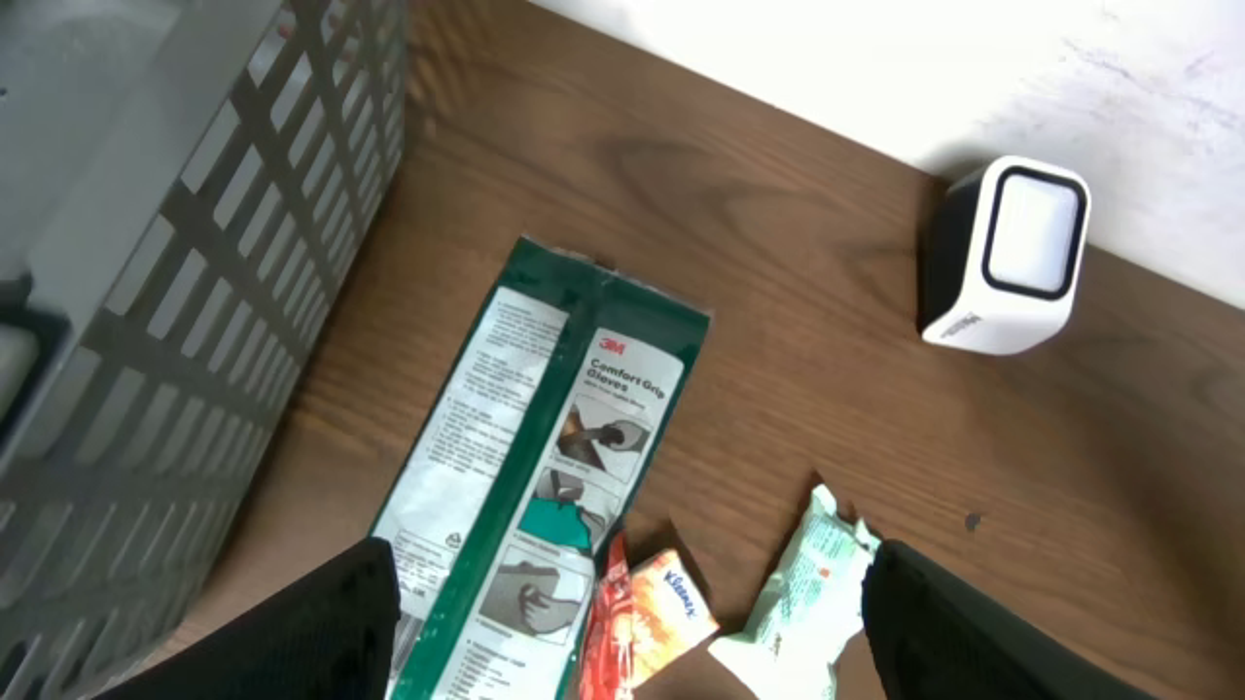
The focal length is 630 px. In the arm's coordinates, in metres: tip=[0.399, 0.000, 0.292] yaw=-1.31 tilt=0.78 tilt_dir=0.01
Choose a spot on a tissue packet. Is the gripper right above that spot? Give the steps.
Tissue packet: at (781, 654)
Going straight down, the gripper lands at: (504, 550)
Gap right in the image: about 0.159 m
Gap up in the image: about -0.056 m
Image right, in the arm's axes = (cos(yaw), sin(yaw)) = (cos(-1.31), sin(-1.31)) = (0.258, -0.966)
Image up, in the arm's axes = (-sin(yaw), cos(yaw)) = (0.966, 0.258)
Move = gap right * image right + gap up * image up = 0.159 * (0.258, -0.966) + (-0.056) * (0.966, 0.258) = (-0.013, -0.168) m
Target = tip + move = (0.399, 0.000) + (-0.013, -0.168) = (0.386, -0.168) m
Distance to move = sqrt((-0.013)^2 + (-0.168)^2) = 0.169 m
Lined up (within 0.02 m)? 0.169 >= 0.02, so no
